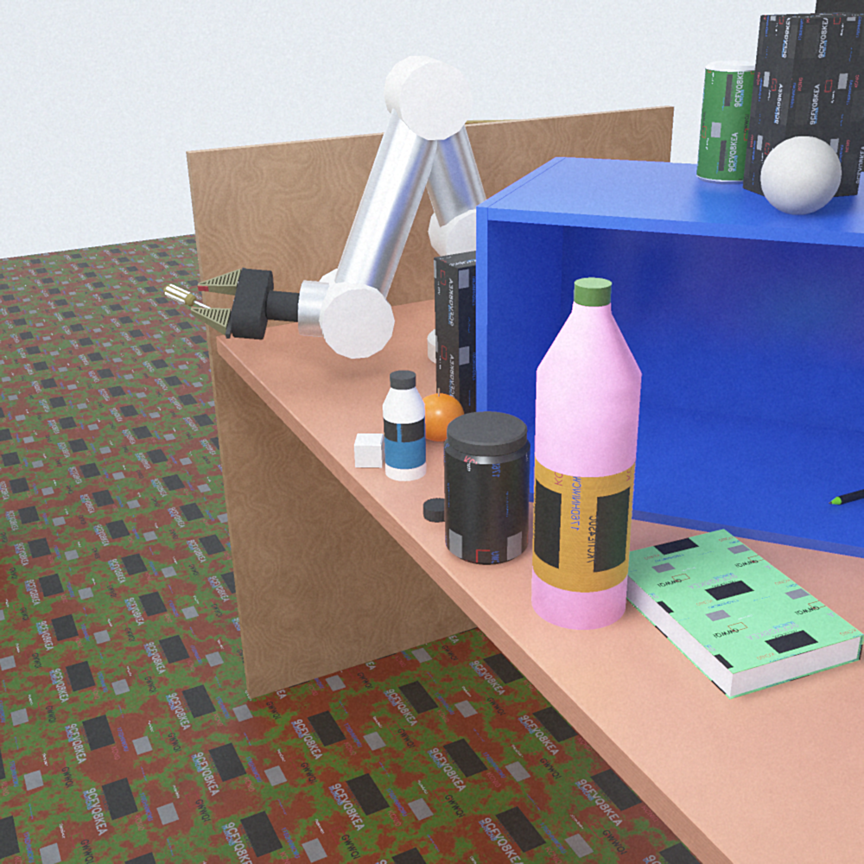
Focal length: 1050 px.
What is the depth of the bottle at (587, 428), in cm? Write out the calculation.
True size ~ 31.6 cm
Opposite edges: (582, 629), (591, 278)
Apparent size = sqrt((591 - 582)**2 + (629 - 278)**2) = 351 px
Distance from the camera = focal length * true size / apparent size = 1050 * 31.6 / 351 = 94.5 cm
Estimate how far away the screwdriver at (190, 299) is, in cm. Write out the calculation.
True size ~ 6.7 cm
Opposite edges: (164, 288), (207, 307)
Apparent size = sqrt((207 - 164)**2 + (307 - 288)**2) = 47 px
Distance from the camera = focal length * true size / apparent size = 1050 * 6.7 / 47 = 149.7 cm
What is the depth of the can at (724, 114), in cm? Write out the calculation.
True size ~ 12.4 cm
Opposite edges: (718, 183), (730, 61)
Apparent size = sqrt((730 - 718)**2 + (183 - 61)**2) = 123 px
Distance from the camera = focal length * true size / apparent size = 1050 * 12.4 / 123 = 105.9 cm
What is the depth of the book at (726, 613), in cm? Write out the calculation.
True size ~ 20.0 cm
Opposite edges: (640, 548), (807, 675)
Apparent size = sqrt((807 - 640)**2 + (675 - 548)**2) = 210 px
Distance from the camera = focal length * true size / apparent size = 1050 * 20.0 / 210 = 100.0 cm
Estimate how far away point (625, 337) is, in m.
1.36
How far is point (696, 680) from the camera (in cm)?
87.8
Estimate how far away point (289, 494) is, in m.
1.88
